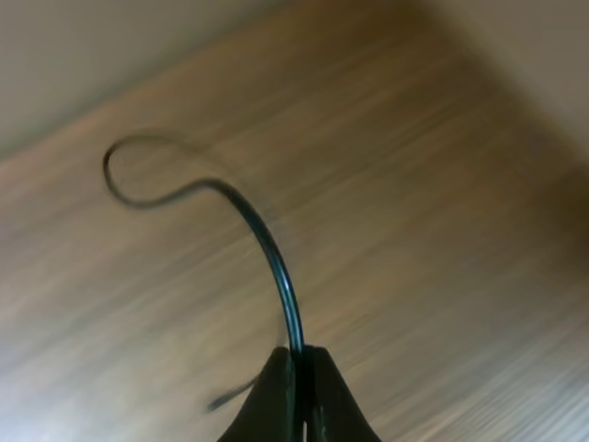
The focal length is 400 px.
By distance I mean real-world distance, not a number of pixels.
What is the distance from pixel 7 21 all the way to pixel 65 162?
0.500 feet

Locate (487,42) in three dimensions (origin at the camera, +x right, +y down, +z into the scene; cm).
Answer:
(23.7, -21.9, 47.9)

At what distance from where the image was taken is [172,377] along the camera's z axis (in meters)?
0.394

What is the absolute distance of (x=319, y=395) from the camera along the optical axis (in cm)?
6.8

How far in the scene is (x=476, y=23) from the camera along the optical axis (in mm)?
479

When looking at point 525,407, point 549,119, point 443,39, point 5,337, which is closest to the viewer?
point 525,407

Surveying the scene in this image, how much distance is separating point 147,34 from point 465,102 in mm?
393

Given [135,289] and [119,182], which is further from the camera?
[119,182]

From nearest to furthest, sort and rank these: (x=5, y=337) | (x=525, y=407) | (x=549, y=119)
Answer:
(x=525, y=407) → (x=5, y=337) → (x=549, y=119)

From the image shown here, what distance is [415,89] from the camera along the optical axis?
1.598ft

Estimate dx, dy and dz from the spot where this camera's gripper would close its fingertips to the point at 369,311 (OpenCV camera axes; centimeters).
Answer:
(7.6, 5.8, 31.2)

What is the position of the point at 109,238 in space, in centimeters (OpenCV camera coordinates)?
(-20.3, 2.0, 44.1)

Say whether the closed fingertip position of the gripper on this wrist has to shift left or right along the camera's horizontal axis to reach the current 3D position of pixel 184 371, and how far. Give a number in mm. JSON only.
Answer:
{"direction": "left", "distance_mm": 110}

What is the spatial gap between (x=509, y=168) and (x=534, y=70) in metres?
0.116

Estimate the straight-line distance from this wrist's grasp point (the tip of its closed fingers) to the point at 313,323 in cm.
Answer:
31.9

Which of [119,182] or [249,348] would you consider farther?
[119,182]

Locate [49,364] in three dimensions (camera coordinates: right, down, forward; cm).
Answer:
(-24.6, 14.4, 40.3)

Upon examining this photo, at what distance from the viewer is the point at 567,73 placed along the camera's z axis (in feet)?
1.358

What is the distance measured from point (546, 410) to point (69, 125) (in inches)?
23.81

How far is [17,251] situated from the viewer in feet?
1.444

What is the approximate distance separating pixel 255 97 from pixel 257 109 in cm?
1.7

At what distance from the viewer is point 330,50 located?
508mm

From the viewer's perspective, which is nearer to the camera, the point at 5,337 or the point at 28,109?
the point at 5,337

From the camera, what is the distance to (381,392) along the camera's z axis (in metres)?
0.383

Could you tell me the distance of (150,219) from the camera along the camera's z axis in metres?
0.446

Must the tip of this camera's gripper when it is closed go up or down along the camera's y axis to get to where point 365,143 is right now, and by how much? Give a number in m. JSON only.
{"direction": "up", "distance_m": 0.126}

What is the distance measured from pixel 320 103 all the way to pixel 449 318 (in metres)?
0.285
